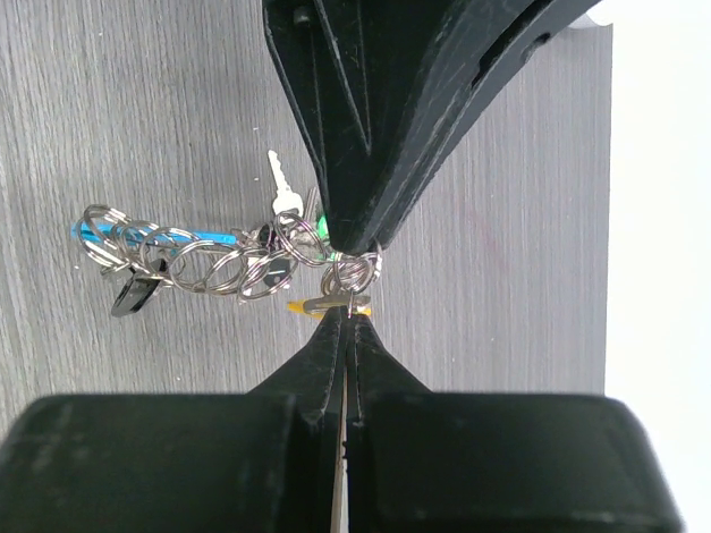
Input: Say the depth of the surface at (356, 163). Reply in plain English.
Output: The camera is 13.3 cm from the surface at (356, 163).
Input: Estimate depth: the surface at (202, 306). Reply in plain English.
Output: It's roughly 29.5 cm from the lens.
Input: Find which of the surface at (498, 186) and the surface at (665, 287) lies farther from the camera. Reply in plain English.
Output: The surface at (665, 287) is the farther one.
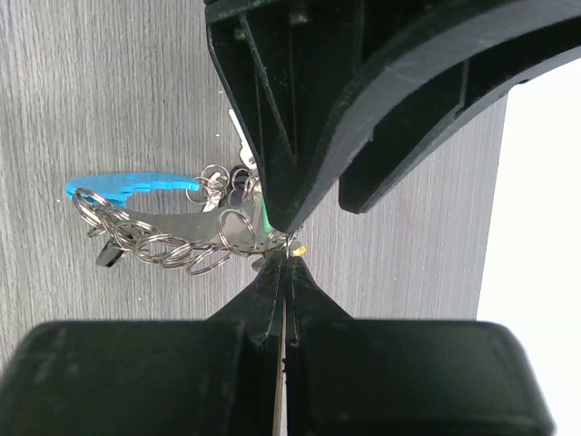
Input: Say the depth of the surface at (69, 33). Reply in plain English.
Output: The camera is 22.2 cm from the surface at (69, 33).
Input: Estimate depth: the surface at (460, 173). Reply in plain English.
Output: It's roughly 53.3 cm from the lens.
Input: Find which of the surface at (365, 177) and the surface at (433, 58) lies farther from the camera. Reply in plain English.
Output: The surface at (365, 177) is the farther one.
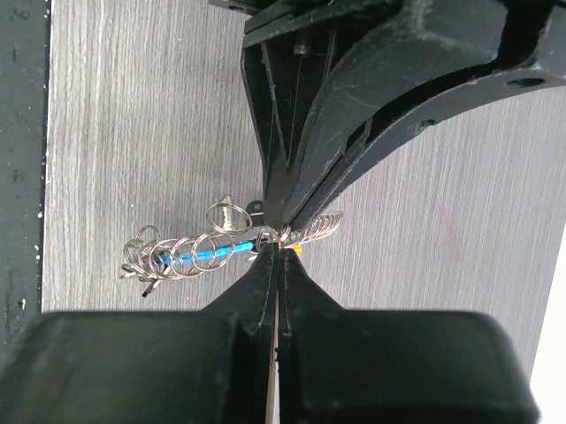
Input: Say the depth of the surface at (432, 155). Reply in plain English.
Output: The camera is 39.7 cm from the surface at (432, 155).
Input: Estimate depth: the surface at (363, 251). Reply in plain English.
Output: It's roughly 37.6 cm from the lens.
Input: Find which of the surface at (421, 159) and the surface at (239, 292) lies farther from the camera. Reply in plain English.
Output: The surface at (421, 159) is the farther one.
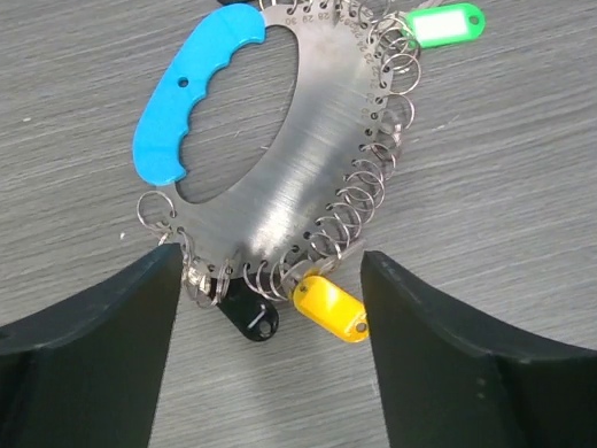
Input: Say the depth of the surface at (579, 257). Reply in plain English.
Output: The camera is 24.8 cm from the surface at (579, 257).
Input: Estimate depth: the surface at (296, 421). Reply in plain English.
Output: It's roughly 23.9 cm from the lens.
